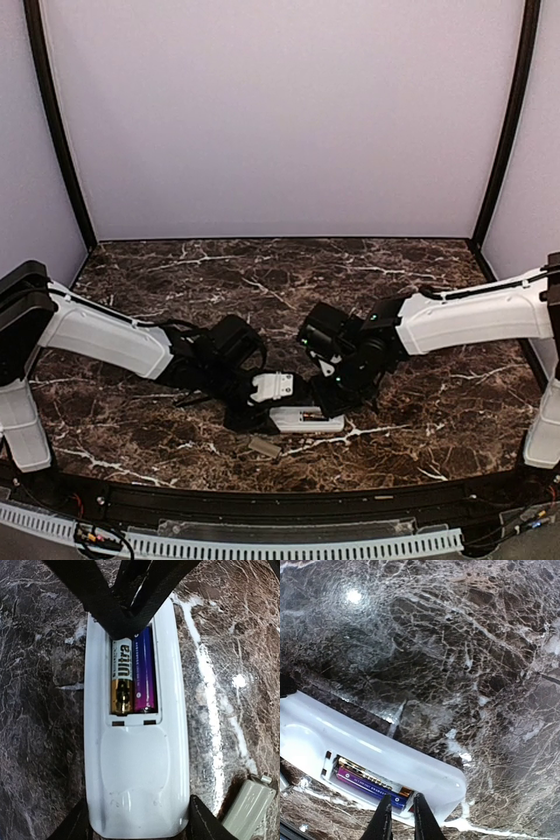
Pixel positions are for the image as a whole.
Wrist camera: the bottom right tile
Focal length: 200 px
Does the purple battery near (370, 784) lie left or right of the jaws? Hmm, left.
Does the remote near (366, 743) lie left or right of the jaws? Hmm, left.
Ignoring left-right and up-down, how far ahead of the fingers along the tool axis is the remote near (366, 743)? Roughly 1.5 cm ahead of the tips.
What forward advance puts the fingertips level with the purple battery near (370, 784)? The purple battery near (370, 784): 1.0 cm.
